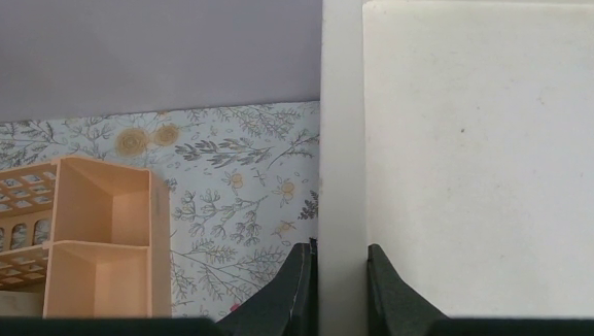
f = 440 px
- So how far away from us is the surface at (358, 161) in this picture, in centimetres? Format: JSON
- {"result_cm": 13.1}
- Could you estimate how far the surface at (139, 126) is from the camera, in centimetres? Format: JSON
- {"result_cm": 54.2}
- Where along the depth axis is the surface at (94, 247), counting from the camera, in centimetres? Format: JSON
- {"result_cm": 40.5}
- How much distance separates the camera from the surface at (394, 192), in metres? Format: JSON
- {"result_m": 0.163}
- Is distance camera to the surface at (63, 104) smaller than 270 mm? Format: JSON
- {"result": false}
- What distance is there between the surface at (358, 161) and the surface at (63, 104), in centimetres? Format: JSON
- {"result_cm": 49.8}
